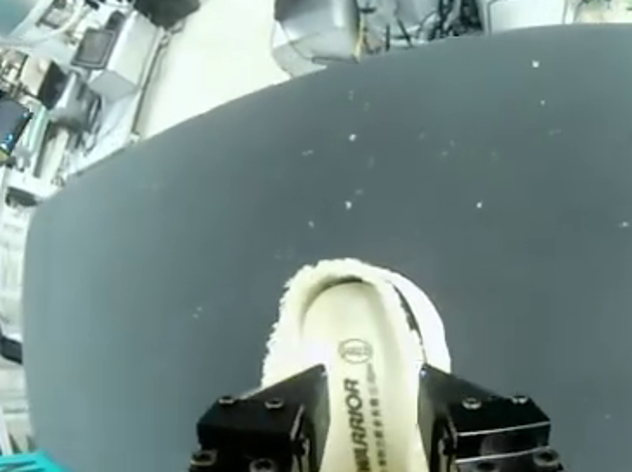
**Question:** Estimate depth: the shoe at pixel (345,286).
**Answer:** 16.1cm

**Question:** i need the depth for the cream insole at pixel (352,395)
**Answer:** 15.7cm

**Question:** Work out how far the point at (492,299) is from the camera's viewpoint.
**Answer:** 16.6cm

**Question:** Not the pixel distance, the real one: how far is the cream insole at pixel (352,395) from the shoe at pixel (345,286)?
**Answer:** 5.1cm

**Question:** What's the camera depth reading for the point at (560,99)?
**Answer:** 16.7cm

**Question:** Which one is more in the foreground, the point at (127,97) or the point at (582,407)?
**Answer:** The point at (582,407)

**Question:** What is the depth value of the point at (217,338)?
**Answer:** 23.5cm

